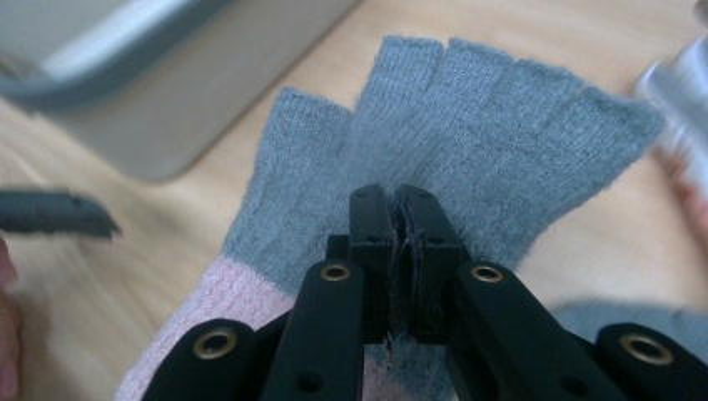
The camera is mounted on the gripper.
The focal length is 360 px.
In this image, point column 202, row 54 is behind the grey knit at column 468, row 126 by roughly 3.2 cm.
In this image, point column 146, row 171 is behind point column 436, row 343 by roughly 13.1 cm.
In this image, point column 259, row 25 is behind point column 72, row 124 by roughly 4.7 cm.
